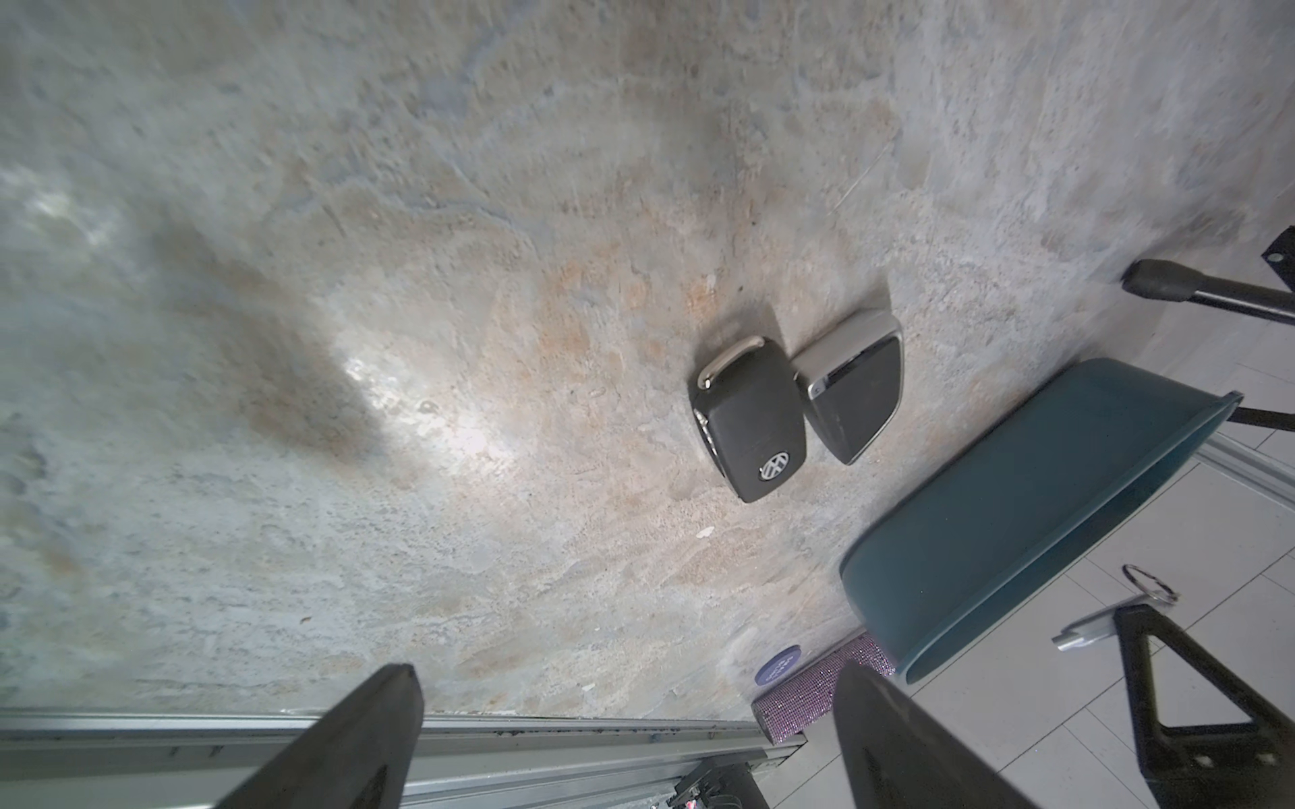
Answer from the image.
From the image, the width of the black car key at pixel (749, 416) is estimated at 3.4 cm.
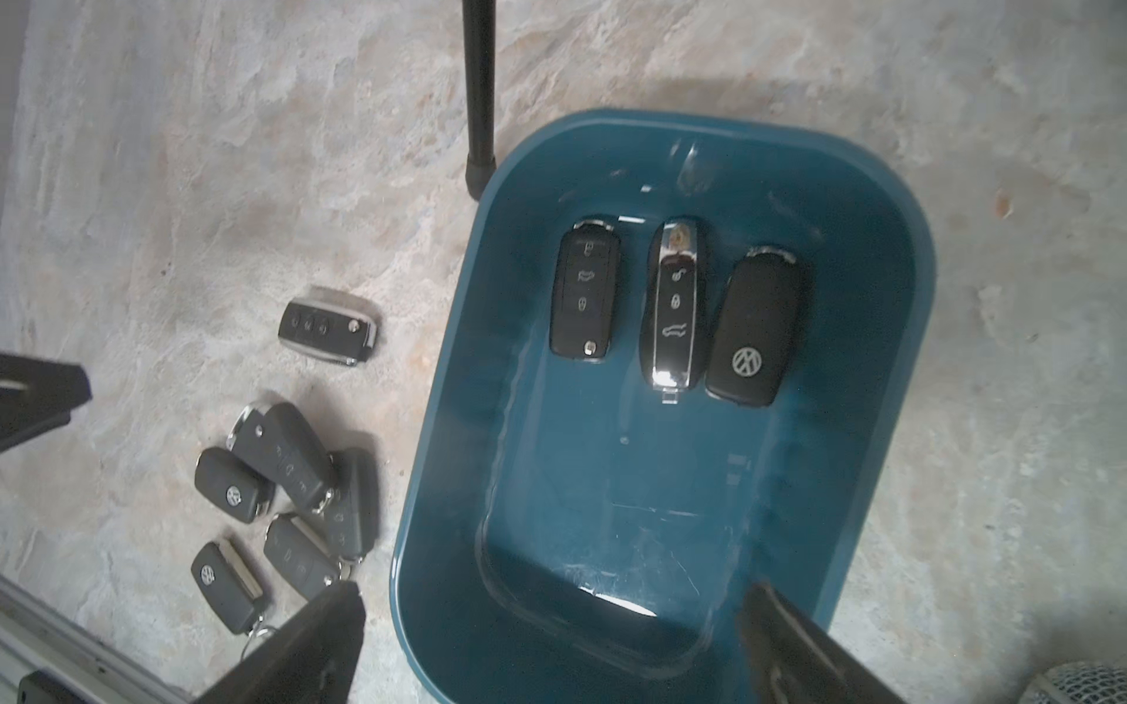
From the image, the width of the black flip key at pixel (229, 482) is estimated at 3.7 cm.
